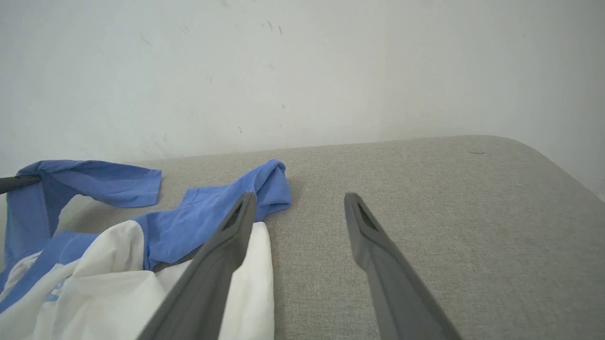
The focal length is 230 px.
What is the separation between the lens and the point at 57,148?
2.411ft

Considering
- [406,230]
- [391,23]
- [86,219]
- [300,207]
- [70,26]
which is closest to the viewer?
[406,230]

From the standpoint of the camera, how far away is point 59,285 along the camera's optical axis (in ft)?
0.671

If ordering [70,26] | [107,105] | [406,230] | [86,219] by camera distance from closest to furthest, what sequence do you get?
[406,230], [86,219], [70,26], [107,105]

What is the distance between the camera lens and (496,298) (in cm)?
17.7

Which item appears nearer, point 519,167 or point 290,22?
point 519,167

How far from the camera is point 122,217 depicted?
328mm

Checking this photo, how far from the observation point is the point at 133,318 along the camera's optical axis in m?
0.185

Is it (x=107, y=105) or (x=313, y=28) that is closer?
(x=313, y=28)

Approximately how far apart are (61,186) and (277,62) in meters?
0.422

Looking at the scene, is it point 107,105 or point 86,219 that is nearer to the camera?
point 86,219

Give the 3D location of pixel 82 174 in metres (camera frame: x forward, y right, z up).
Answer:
(0.334, -0.323, -0.007)

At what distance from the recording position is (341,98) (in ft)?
1.705

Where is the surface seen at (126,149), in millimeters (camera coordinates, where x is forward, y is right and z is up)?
(695, -528, 60)

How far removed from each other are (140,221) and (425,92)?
544 mm

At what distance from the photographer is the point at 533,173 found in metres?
0.304

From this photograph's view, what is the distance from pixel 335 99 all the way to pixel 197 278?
50.5 cm

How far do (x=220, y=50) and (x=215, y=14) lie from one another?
0.219 ft

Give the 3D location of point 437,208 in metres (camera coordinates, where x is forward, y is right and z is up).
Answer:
(0.266, 0.157, -0.046)

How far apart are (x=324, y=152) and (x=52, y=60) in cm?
72.1

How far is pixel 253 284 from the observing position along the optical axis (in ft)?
0.640

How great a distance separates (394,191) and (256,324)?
217 millimetres

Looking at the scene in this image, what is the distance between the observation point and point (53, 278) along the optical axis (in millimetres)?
205
